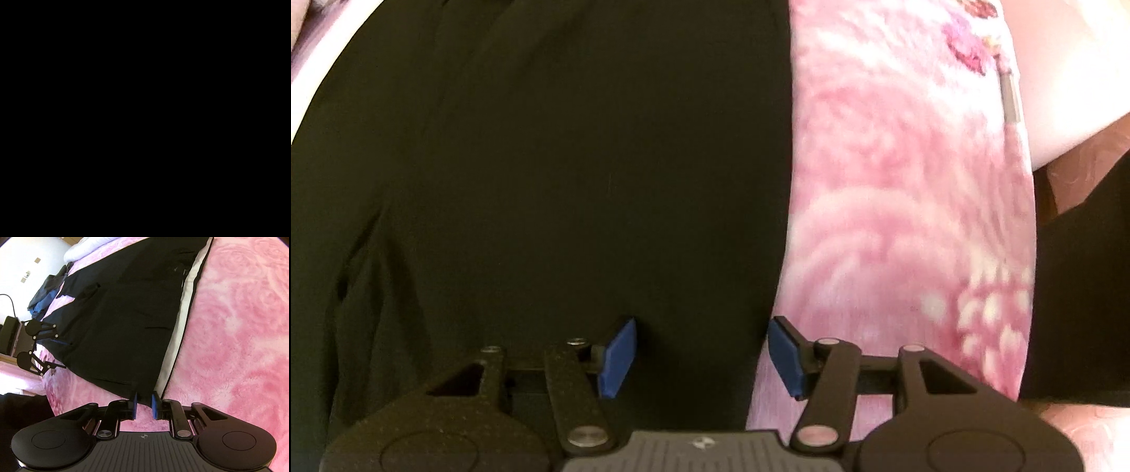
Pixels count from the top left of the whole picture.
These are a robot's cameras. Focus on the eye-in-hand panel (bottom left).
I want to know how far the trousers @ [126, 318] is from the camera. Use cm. 26.3 cm
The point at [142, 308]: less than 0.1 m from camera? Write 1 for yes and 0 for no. 0
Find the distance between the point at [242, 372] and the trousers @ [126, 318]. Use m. 0.230 m
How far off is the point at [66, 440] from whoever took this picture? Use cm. 4.6 cm
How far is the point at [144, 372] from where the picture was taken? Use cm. 22.2 cm
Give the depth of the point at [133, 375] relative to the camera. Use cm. 23.0 cm
